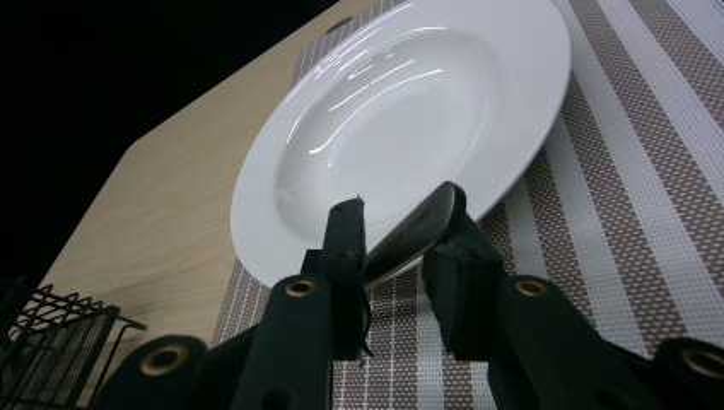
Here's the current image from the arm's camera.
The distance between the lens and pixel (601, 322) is 5 inches.
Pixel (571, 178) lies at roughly 6 inches from the camera.
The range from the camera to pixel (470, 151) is 7 inches.
